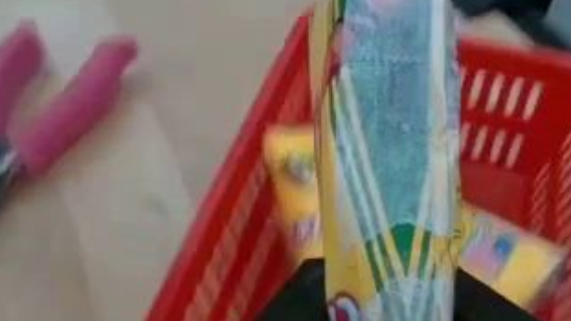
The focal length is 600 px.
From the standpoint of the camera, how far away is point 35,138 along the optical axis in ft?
0.81

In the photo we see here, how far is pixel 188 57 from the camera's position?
0.29 meters

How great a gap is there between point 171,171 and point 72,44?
100 millimetres

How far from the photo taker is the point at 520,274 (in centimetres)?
16.6

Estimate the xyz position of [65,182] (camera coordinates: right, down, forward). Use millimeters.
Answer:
(-91, 9, 251)

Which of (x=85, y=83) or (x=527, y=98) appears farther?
(x=85, y=83)

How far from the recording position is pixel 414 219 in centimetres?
7.3

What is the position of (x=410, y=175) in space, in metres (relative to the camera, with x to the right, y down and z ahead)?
(0.016, 0.002, 0.075)

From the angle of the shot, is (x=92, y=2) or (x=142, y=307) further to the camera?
(x=92, y=2)

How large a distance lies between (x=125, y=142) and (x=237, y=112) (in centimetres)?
5.0

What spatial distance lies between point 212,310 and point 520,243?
0.302 ft

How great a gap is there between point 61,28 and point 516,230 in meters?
0.25

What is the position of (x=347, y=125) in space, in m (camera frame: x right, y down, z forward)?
(0.008, -0.005, 0.078)

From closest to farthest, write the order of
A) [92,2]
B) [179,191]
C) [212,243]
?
1. [212,243]
2. [179,191]
3. [92,2]

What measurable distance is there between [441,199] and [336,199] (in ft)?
0.04

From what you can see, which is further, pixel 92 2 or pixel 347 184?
pixel 92 2

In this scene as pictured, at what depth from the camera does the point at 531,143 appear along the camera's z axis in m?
0.23

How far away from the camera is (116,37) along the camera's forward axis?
27.9cm

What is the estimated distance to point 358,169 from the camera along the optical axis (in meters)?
0.08

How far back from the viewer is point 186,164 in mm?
254

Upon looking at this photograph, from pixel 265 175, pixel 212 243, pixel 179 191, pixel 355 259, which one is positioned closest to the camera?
pixel 355 259

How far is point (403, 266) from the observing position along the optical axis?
0.07 metres

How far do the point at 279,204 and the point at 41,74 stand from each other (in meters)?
0.17
